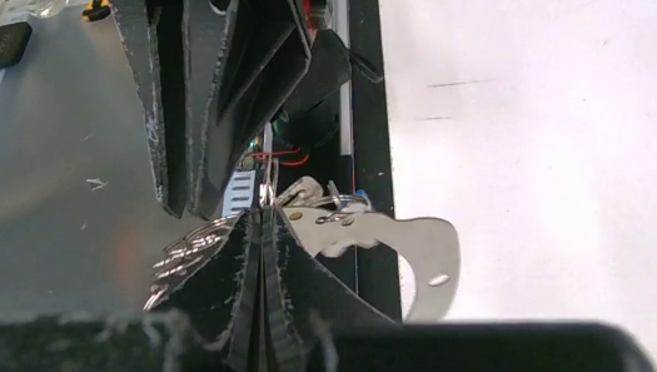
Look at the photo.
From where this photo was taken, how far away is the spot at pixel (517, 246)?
47.6 centimeters
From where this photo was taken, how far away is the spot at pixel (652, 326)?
43.4 centimeters
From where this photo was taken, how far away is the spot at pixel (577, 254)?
46.6 centimeters
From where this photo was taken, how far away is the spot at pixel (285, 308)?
8.2 centimeters
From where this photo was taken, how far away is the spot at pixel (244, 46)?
19.5 centimeters
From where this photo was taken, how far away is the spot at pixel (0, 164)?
60.3 centimeters
